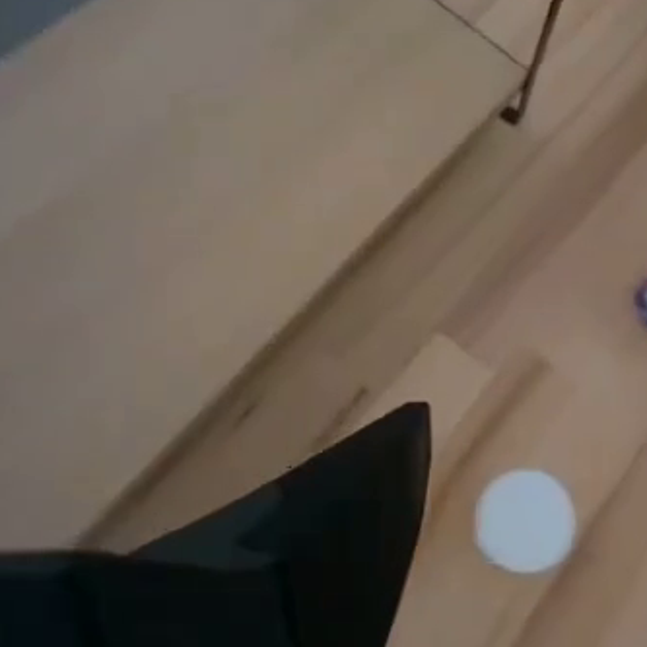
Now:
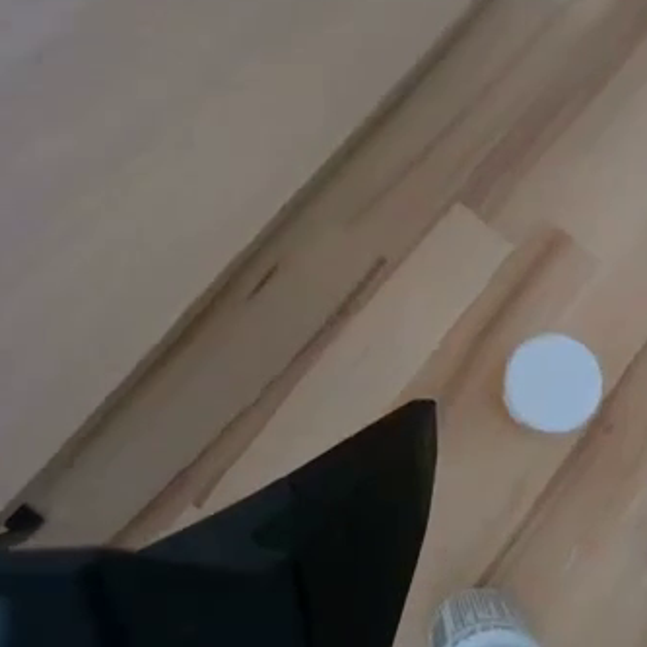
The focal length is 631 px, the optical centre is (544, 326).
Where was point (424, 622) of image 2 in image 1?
out of view
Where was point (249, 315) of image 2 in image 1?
[230, 447]
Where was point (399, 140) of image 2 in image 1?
[384, 274]
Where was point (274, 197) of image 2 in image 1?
[257, 335]
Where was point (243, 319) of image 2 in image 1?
[224, 451]
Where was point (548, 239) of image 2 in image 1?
[526, 370]
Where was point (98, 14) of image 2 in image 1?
[105, 170]
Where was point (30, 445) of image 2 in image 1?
out of view
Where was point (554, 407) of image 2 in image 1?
[528, 544]
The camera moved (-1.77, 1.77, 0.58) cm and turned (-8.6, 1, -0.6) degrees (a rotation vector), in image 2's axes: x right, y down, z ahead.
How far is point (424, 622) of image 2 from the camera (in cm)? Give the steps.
Same point in image 1: out of view, so can't triangulate
Depth by eye ≈ 32.2 cm
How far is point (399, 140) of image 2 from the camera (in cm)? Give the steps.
Same point in image 1: (384, 274)
Lens distortion: small
With the camera's turn undone = (384, 274) rotated by (8.6, -1, 0.6) degrees = (369, 174)
Disparity in y = 174 - 140 = 34 px
Pixels from centre = 174 - 326 = -152 px
Depth = (focal length * move down - pixels from centre * move ahead) / disparity = (631 * 1.77 - (-152) * 0.58) / 34 = (1116.87 - (-88.16)) / 34 = 1205.03 / 34 = 35.4 cm
